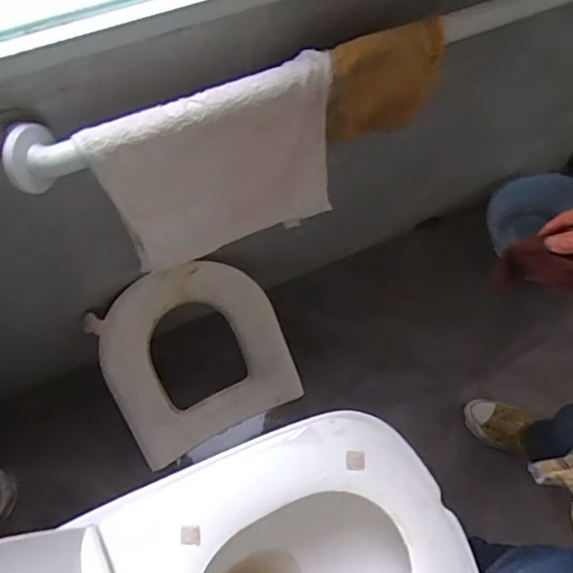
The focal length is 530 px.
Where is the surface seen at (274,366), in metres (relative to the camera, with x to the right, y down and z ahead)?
(-0.030, 0.191, 1.254)

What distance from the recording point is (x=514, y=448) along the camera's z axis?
117.6 cm

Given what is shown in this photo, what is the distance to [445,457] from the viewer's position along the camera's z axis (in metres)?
1.28

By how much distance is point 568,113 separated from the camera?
4.343 feet

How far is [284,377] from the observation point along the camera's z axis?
1.27 metres

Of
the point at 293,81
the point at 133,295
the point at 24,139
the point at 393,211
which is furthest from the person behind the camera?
the point at 393,211

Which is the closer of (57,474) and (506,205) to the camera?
(57,474)

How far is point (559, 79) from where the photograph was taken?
3.719 feet

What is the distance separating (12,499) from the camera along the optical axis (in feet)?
3.86

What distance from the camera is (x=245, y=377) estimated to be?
1.24 meters

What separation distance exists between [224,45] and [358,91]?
0.593ft

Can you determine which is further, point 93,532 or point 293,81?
point 93,532

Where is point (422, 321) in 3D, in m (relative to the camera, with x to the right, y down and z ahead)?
(0.374, 0.096, 1.443)

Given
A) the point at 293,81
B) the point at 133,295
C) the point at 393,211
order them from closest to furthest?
1. the point at 293,81
2. the point at 133,295
3. the point at 393,211

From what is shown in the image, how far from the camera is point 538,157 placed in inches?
58.07

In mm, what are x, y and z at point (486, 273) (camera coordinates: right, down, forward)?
(568, -37, 1493)

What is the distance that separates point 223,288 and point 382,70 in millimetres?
597

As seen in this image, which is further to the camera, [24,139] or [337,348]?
[337,348]

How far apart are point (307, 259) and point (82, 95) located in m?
0.79

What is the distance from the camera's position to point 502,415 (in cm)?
120.0

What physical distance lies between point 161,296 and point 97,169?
485mm

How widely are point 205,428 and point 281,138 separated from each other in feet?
2.37

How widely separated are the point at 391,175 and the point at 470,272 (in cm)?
46.1
